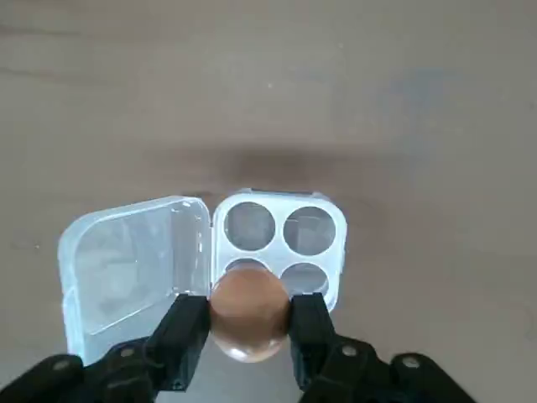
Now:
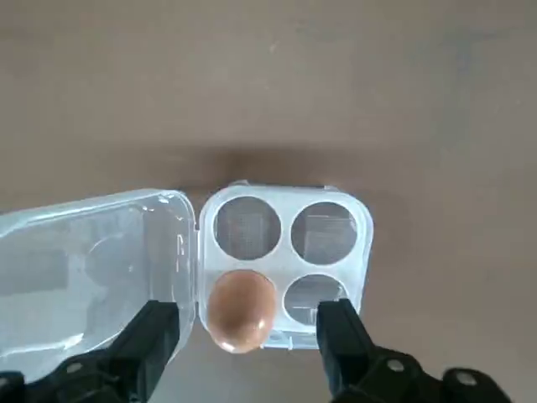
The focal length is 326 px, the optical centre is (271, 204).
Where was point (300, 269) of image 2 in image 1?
[291, 258]
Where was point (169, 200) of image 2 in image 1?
[190, 204]
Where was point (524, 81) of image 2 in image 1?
[476, 109]
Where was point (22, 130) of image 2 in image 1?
[80, 149]
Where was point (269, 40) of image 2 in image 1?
[268, 79]
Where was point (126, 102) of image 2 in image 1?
[158, 127]
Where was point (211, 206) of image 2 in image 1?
[222, 208]
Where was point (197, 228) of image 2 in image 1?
[211, 226]
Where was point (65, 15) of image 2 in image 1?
[115, 63]
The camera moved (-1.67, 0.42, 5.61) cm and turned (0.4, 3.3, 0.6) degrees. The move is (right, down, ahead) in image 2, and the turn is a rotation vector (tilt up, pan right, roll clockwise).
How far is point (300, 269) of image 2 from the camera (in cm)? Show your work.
Match in image 1: (291, 258)
Lens distortion: small
Without the rotation = (291, 258) rotated by (-0.4, -3.3, -0.6) degrees = (273, 260)
Parallax in x = 273 − 300 = -27 px
Pixels from centre = 273 − 271 = 2 px
Depth = (focal length × move right − pixels from centre × move ahead) / parallax = (326 × (-1.67) − 2 × 5.61) / (-27) = (-544.42 − 11.22) / (-27) = -555.64 / (-27) = 20.6 cm
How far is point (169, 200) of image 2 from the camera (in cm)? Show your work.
Match in image 1: (190, 204)
Lens distortion: small
Without the rotation = (190, 204) rotated by (-0.4, -3.3, -0.6) degrees = (170, 207)
Parallax in y = 207 − 200 = 7 px, too small to triangulate
Estimated depth ≈ 17.9 cm
